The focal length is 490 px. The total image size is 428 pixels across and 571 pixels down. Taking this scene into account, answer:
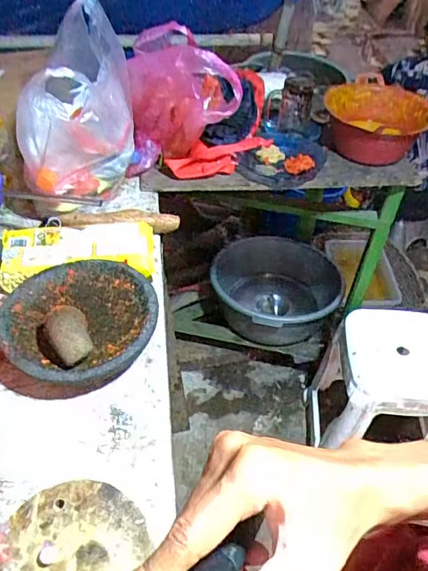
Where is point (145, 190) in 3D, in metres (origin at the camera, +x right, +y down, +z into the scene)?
(-0.137, -0.191, 0.982)

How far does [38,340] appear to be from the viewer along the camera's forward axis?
25.22 inches

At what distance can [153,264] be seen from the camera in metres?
0.804

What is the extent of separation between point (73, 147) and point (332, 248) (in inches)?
59.66

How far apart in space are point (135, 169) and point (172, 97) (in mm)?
160

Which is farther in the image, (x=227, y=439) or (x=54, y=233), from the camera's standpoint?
(x=54, y=233)

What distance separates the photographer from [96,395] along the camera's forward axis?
0.641 m

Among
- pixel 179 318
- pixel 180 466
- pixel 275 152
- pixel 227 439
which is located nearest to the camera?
pixel 227 439

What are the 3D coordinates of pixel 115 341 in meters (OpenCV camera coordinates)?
(-0.130, 0.075, 0.649)

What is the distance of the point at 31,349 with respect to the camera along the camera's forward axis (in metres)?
0.643

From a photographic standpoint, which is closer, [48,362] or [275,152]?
[48,362]

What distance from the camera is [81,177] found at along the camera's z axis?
0.828m

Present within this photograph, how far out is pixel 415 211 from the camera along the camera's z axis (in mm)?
2123

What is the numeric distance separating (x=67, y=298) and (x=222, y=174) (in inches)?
17.96

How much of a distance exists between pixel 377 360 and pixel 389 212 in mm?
365

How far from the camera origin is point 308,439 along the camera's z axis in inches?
57.45

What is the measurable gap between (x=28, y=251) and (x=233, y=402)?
1050 millimetres

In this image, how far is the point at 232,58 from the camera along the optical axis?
184.2cm

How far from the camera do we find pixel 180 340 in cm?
168.1

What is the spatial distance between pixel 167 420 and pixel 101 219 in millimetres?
387

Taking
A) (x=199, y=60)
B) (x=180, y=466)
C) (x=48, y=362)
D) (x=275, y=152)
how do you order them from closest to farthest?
(x=48, y=362) → (x=199, y=60) → (x=275, y=152) → (x=180, y=466)

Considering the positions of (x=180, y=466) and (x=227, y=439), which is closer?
(x=227, y=439)

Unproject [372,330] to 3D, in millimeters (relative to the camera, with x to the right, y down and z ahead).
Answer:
(413, 118, 1254)
